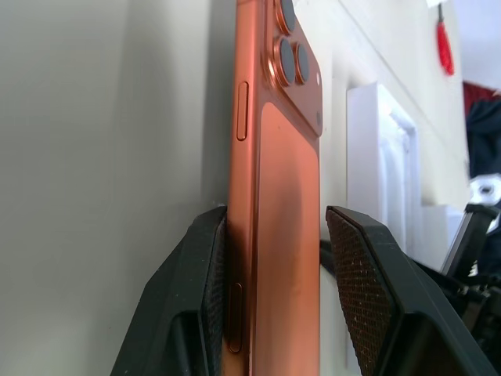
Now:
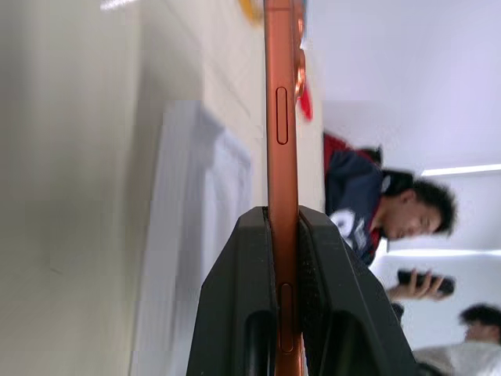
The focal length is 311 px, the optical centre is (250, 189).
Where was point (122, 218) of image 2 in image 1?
[327, 191]
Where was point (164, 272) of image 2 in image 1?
hidden
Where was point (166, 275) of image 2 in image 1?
hidden
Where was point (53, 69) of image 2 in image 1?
hidden
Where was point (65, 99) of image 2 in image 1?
hidden
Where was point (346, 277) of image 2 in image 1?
on the gripper
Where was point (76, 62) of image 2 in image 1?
hidden
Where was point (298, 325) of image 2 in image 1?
on the gripper
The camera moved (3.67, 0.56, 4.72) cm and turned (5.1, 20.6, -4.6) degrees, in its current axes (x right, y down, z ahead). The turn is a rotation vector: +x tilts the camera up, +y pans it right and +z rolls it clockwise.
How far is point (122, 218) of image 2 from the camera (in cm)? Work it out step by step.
Same point in image 1: (327, 191)
Lens distortion: small
With the camera's turn undone = (327, 191) rotated by (-5.1, -20.6, 4.6) degrees = (212, 220)
Shift in x = 212 − 122 = 90 px
Pixels from centre = 212 − 250 = -38 px
Depth = (focal length × move right − pixels from centre × move ahead) ÷ shift = (311 × 3.67 − (-38) × 4.72) ÷ 90 = (1141.37 − (-179.36)) ÷ 90 = 1320.73 ÷ 90 = 14.7 cm
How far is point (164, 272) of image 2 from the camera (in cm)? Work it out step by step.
Same point in image 1: hidden, so can't triangulate
Depth ≈ 15.7 cm
